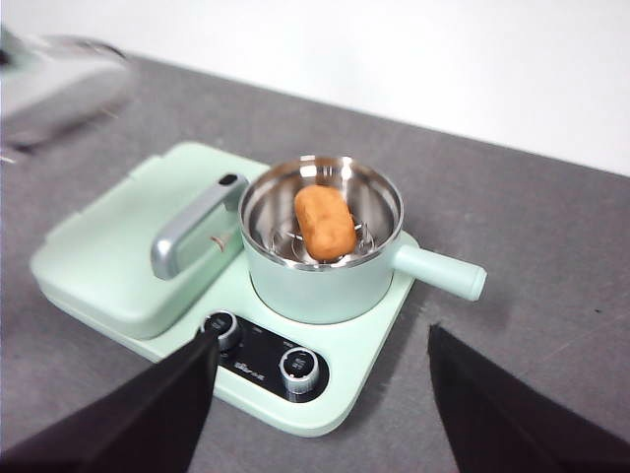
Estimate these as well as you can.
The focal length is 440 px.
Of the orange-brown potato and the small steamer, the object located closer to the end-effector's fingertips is the orange-brown potato.
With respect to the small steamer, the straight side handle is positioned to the right in the frame.
